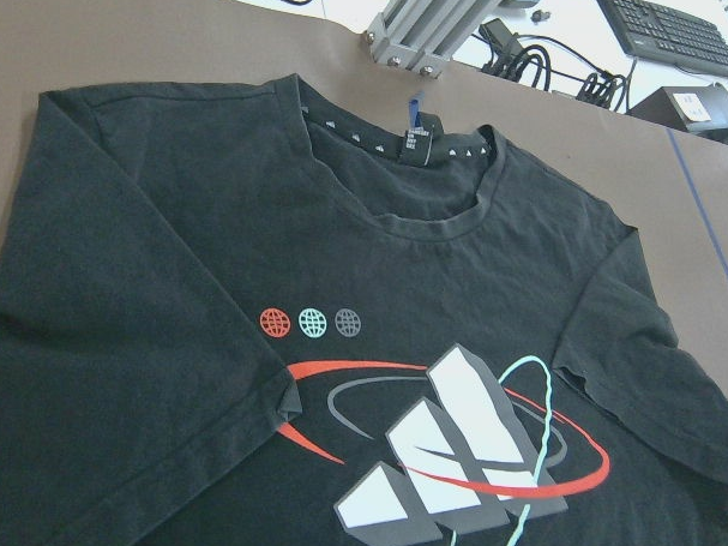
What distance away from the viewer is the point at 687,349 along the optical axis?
0.505 m

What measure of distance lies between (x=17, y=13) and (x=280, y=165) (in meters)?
0.166

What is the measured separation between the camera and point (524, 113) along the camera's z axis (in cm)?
52.8

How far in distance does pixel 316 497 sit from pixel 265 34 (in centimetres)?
31.1

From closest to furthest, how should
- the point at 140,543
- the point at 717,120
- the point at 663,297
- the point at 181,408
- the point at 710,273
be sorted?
the point at 140,543 → the point at 181,408 → the point at 663,297 → the point at 710,273 → the point at 717,120

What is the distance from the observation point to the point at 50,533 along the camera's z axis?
0.222m

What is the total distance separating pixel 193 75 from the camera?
356 millimetres

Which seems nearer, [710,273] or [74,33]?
[74,33]

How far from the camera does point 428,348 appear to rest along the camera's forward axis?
355mm

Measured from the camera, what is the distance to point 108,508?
0.773 ft

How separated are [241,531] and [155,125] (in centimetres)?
22.2

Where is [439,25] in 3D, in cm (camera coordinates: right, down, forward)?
(5.6, -18.5, 41.8)

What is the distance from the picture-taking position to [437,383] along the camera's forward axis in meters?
0.348

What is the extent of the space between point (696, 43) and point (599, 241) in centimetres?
86.7

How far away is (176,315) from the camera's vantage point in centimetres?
28.4

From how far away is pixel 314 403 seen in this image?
30.2cm

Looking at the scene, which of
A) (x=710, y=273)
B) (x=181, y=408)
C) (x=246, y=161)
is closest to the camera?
(x=181, y=408)

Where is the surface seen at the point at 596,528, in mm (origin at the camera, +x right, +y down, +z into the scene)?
(154, 170, 367)

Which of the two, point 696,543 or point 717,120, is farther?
point 717,120

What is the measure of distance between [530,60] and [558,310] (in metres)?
0.347

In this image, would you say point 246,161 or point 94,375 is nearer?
point 94,375

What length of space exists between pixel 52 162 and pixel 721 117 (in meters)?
0.947

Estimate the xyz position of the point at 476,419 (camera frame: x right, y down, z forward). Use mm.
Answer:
(72, 93, 353)
